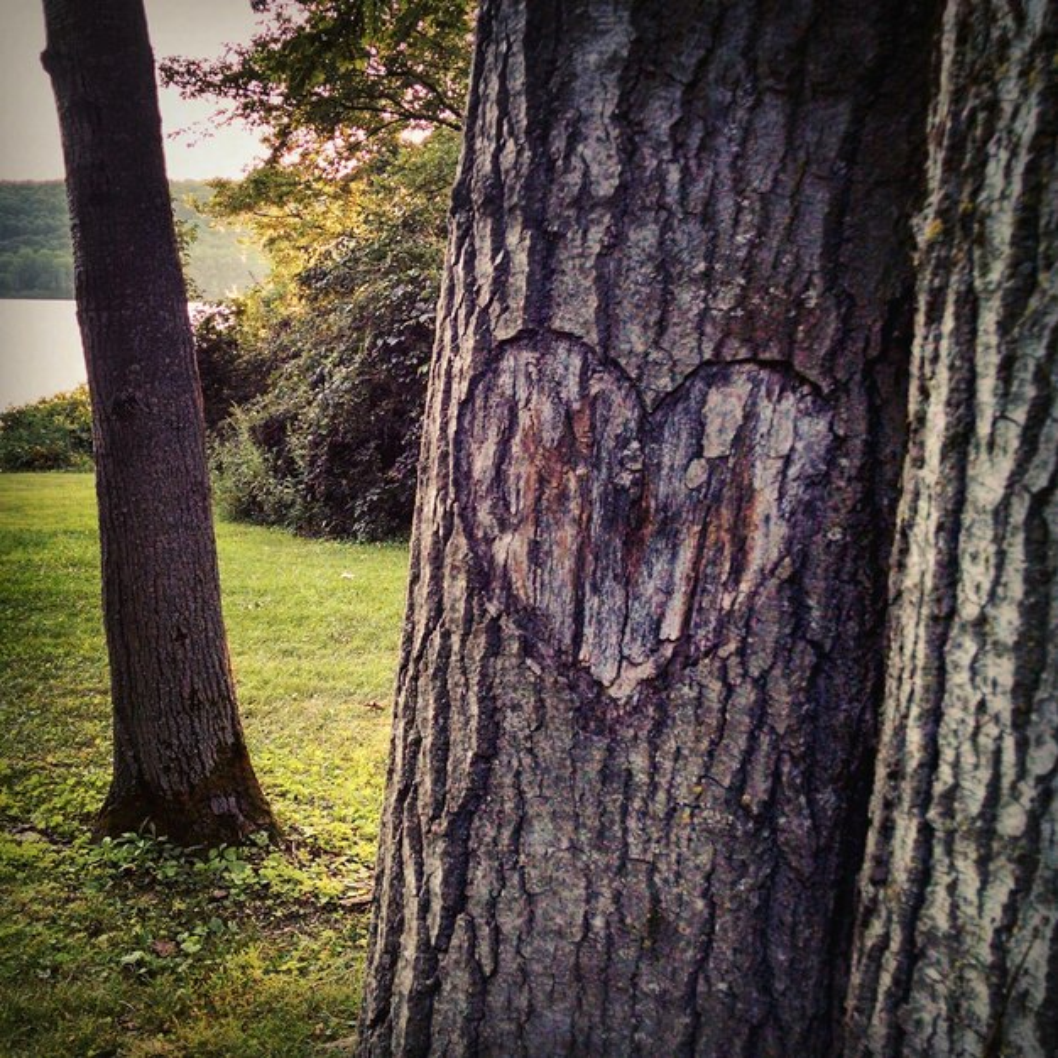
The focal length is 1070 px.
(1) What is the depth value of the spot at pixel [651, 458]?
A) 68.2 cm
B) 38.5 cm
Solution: A
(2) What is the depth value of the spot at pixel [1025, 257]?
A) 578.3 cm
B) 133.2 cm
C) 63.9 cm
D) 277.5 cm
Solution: C
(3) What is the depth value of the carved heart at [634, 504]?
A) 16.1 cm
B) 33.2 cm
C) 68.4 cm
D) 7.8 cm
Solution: C
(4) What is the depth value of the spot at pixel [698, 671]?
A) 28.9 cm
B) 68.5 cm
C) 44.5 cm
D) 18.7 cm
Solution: B
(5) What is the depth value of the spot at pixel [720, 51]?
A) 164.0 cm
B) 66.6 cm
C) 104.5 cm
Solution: B
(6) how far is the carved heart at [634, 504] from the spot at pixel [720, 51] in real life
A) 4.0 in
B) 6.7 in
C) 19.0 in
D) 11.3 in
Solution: D
